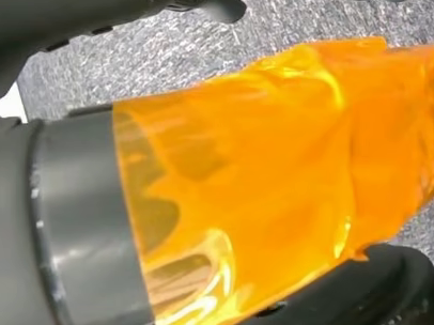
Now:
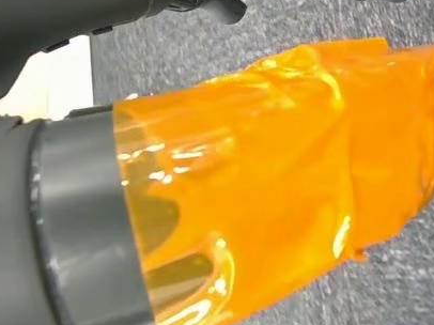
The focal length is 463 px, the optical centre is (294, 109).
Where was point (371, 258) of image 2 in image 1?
hidden
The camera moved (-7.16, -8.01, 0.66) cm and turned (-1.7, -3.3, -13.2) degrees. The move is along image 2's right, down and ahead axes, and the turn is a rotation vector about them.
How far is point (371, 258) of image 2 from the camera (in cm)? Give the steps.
Match in image 1: hidden, so can't triangulate
Depth ~ 72.2 cm
